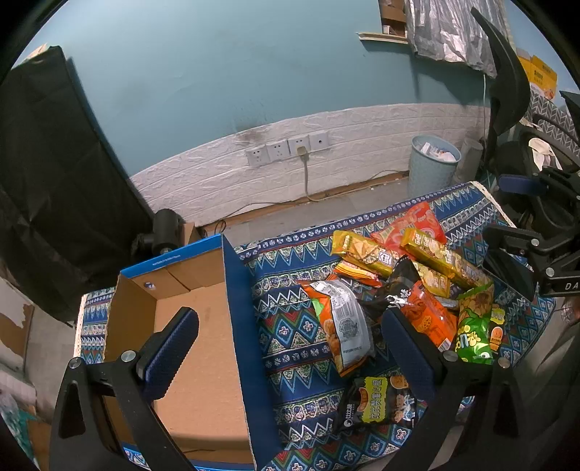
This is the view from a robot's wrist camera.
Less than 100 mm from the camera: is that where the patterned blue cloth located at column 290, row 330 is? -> no
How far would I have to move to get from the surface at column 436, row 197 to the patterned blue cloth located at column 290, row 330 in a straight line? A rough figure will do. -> 420 mm
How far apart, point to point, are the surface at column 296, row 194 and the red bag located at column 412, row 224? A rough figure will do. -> 701 mm
